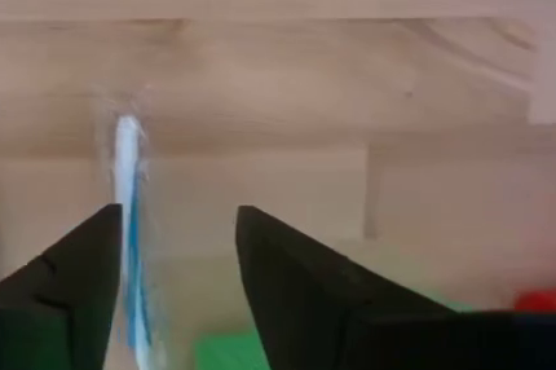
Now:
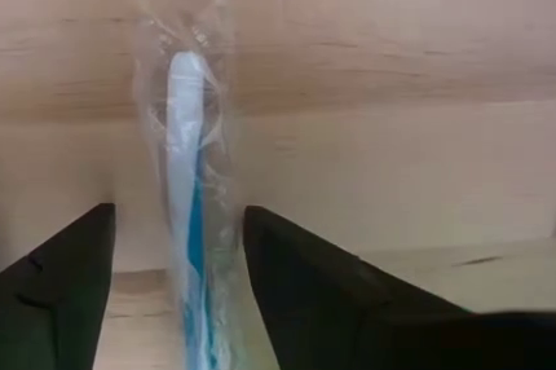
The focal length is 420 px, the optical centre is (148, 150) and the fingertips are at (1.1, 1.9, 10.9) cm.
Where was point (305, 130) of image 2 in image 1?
[201, 165]
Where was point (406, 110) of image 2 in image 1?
[264, 155]
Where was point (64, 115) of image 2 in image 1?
[46, 154]
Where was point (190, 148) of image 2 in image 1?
[130, 176]
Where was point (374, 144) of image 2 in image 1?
[245, 176]
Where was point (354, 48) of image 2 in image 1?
[232, 117]
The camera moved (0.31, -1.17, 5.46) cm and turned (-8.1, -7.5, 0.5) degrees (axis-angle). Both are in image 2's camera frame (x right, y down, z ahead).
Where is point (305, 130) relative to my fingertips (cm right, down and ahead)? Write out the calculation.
Same point in image 1: (201, 165)
Lens distortion: small
Corrected for the turn = (201, 165) rotated by (8.1, 7.5, -0.5) degrees = (259, 104)
Parallax in x = 259 - 305 = -46 px
Pixels from centre = 259 - 148 = 111 px
Depth = (focal length * move right - pixels from centre * move ahead) / parallax = (420 * 0.31 - 111 * 5.46) / (-46) = (130.2 - 606.06) / (-46) = -475.86 / (-46) = 10.3 cm
Right of the camera = (x - centre x) * depth / focal length = (305 - 148) * 10.3 / 420 = 3.9 cm
Down from the camera = (y - centre y) * depth / focal length = (130 - 150) * 10.3 / 420 = -0.5 cm
Offset = (right, down, depth) - fingertips = (3.9, -0.5, 10.3) - (1.1, 1.9, 10.9) = (2.8, -2.4, -0.6) cm
Between the fingers? no
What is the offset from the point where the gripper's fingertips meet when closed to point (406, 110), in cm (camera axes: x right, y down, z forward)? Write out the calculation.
Same point in image 1: (264, 155)
Lens distortion: small
Corrected for the turn = (264, 155) rotated by (8.1, 7.5, -0.5) degrees = (327, 93)
Parallax in x = 327 - 406 = -79 px
Pixels from centre = 327 - 148 = 179 px
Depth = (focal length * move right - pixels from centre * move ahead) / parallax = (420 * 0.31 - 179 * 5.46) / (-79) = (130.2 - 977.34) / (-79) = -847.14 / (-79) = 10.7 cm
Right of the camera = (x - centre x) * depth / focal length = (406 - 148) * 10.7 / 420 = 6.6 cm
Down from the camera = (y - centre y) * depth / focal length = (110 - 150) * 10.7 / 420 = -1.0 cm
Offset = (right, down, depth) - fingertips = (6.6, -1.0, 10.7) - (1.1, 1.9, 10.9) = (5.5, -2.9, -0.2) cm
Between the fingers? no
